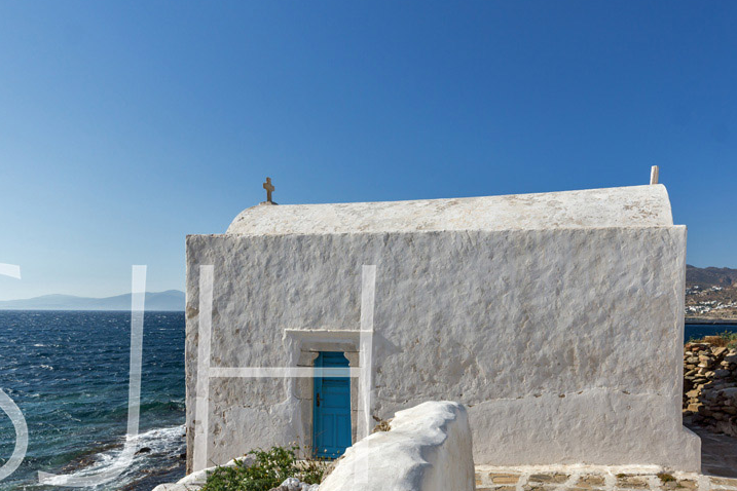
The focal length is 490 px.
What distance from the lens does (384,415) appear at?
5.82m

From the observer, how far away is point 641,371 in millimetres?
5116

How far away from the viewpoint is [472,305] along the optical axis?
5.61 meters

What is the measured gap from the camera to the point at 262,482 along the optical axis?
3.93 meters

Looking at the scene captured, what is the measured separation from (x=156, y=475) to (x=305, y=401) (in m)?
8.01

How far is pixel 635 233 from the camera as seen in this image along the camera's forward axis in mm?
5199

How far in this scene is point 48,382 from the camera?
27733 millimetres

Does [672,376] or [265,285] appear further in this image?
[265,285]

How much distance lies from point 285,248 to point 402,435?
13.2ft

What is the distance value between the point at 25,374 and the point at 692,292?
5906cm

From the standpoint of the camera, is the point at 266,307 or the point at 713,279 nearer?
the point at 266,307

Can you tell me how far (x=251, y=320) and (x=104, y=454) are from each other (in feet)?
37.4

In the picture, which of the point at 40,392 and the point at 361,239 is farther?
the point at 40,392

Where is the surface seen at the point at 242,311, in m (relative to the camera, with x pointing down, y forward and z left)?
(0.85, 6.36, 1.61)

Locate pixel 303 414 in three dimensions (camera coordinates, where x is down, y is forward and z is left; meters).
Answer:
(2.09, 6.11, 0.80)

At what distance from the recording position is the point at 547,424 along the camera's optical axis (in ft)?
17.4

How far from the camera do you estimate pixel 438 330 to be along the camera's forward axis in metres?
5.69

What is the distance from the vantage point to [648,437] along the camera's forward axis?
198 inches

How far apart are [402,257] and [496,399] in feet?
6.31

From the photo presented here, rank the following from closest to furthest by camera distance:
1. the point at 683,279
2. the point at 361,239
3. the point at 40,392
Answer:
the point at 683,279 → the point at 361,239 → the point at 40,392

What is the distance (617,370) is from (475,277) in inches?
69.5

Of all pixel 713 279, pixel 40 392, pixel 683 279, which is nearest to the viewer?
pixel 683 279

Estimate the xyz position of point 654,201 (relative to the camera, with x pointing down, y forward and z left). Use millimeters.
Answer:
(-515, 5819, -3406)
